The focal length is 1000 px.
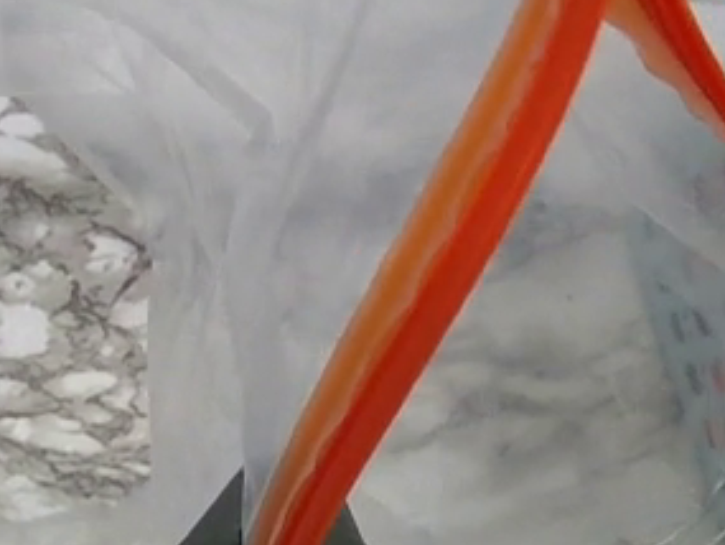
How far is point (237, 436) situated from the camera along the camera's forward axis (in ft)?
1.203

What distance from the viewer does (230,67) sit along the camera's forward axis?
0.377 m

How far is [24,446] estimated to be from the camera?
1.208 feet

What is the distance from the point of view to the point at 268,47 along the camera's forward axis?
38.0cm

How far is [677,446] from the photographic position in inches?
16.69

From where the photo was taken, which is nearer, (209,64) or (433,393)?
(209,64)

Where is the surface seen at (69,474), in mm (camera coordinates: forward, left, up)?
(370, 111, -77)

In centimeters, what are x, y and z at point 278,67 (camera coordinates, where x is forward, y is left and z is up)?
(38.0, 3.2, 7.6)

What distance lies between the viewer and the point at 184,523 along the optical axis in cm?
37.5

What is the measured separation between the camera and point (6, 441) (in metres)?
0.367

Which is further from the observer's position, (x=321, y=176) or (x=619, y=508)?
(x=619, y=508)

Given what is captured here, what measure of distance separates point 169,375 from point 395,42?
155 mm

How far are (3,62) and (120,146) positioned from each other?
60 millimetres

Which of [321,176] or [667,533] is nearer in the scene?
[321,176]

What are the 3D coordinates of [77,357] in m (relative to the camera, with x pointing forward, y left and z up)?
(0.379, 0.110, -0.033)

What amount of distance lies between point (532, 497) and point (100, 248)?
201mm

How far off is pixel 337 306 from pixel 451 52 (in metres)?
0.110

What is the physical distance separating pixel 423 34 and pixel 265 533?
31.6 cm

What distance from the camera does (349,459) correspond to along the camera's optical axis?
0.099 meters

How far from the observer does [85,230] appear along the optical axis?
1.277 feet

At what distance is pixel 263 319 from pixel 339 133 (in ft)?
0.251
